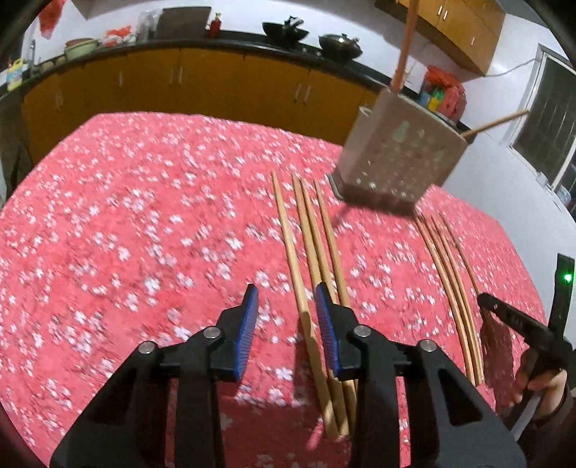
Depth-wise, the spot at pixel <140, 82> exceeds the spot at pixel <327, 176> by 23.4 in.
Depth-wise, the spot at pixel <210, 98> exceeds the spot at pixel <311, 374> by 37.7 in.
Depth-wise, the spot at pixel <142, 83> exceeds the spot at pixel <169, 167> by 26.7 in.
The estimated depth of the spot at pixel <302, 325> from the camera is 5.8 in.
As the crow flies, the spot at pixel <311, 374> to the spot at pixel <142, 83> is 61.1 in.
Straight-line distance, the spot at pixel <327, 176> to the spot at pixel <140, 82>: 55.0 in.
